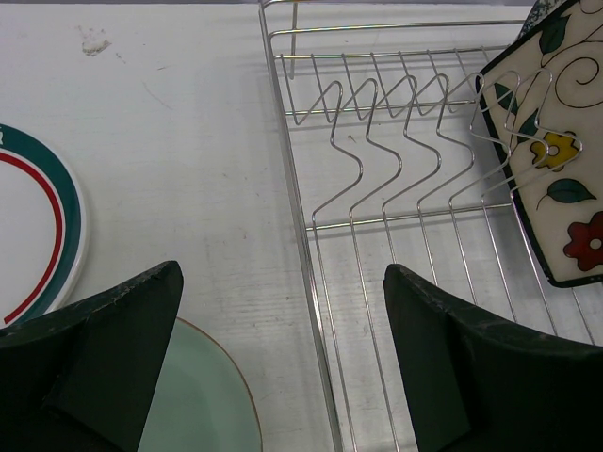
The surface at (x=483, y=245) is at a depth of 0.338 m.
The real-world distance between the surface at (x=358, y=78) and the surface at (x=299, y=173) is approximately 0.126 m.
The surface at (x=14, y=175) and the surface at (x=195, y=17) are 0.231 m apart.
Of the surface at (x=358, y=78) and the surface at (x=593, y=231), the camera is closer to the surface at (x=593, y=231).
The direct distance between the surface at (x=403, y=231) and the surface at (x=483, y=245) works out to 0.077 m.
